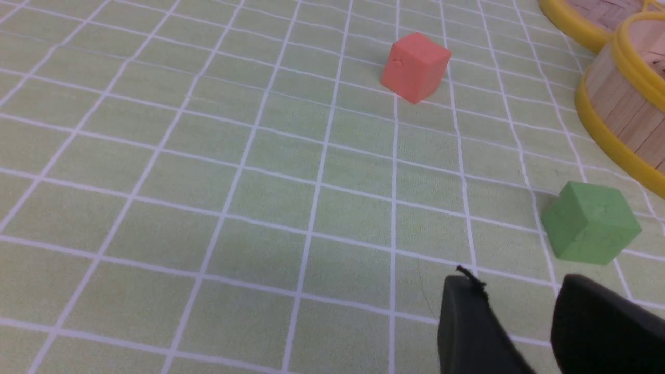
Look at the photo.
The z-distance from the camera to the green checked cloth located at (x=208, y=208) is 26.4 cm.
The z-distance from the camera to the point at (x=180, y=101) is 31.7 cm.
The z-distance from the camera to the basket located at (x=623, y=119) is 37.3 cm.
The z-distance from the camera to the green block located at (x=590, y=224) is 27.8 cm.
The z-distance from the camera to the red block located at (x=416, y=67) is 35.6 cm.
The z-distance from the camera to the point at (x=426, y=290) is 26.0 cm.
